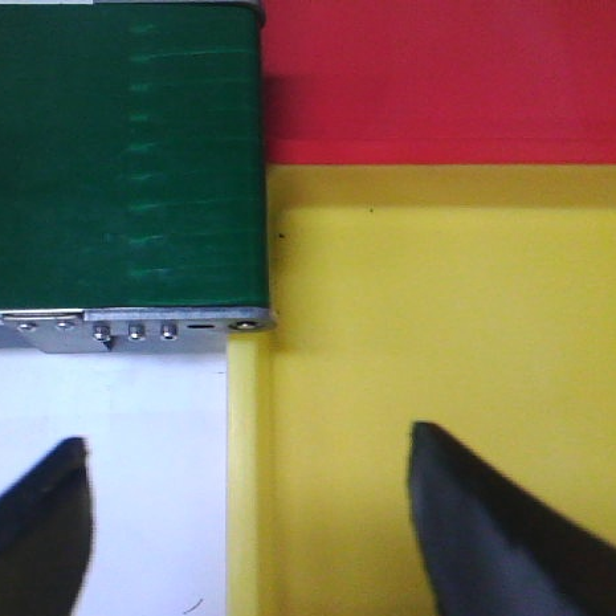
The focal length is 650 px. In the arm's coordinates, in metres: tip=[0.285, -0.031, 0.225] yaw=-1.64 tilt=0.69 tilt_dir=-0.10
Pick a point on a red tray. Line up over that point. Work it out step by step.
Red tray: pixel (375, 80)
Spot straight below the gripper: (248, 509)
Offset right in the image ≈ 0.078 m
Offset up in the image ≈ 0.235 m
Image right, in the arm's axes = (cos(yaw), sin(yaw)) = (cos(-1.64), sin(-1.64)) = (-0.069, -0.998)
Image up, in the arm's axes = (-sin(yaw), cos(yaw)) = (0.998, -0.069)
Move = offset right × image right + offset up × image up = 0.078 × (-0.069, -0.998) + 0.235 × (0.998, -0.069) = (0.229, -0.094) m
Target = tip + move = (0.285, -0.031) + (0.229, -0.094) = (0.514, -0.125) m
Length of the move = √(0.229² + (-0.094)²) = 0.248 m
Lined up before the move (within 0.02 m)? 0.248 ≥ 0.02, so no
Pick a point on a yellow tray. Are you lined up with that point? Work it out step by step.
Yellow tray: pixel (490, 304)
Spot straight below the gripper: (248, 509)
Offset right in the image ≈ 0.129 m
Offset up in the image ≈ 0.101 m
Image right, in the arm's axes = (cos(yaw), sin(yaw)) = (cos(-1.64), sin(-1.64)) = (-0.069, -0.998)
Image up, in the arm's axes = (-sin(yaw), cos(yaw)) = (0.998, -0.069)
Move = offset right × image right + offset up × image up = 0.129 × (-0.069, -0.998) + 0.101 × (0.998, -0.069) = (0.092, -0.136) m
Target = tip + move = (0.285, -0.031) + (0.092, -0.136) = (0.377, -0.167) m
Length of the move = √(0.092² + (-0.136)²) = 0.164 m
Lined up (within 0.02 m)? 0.164 ≥ 0.02, so no
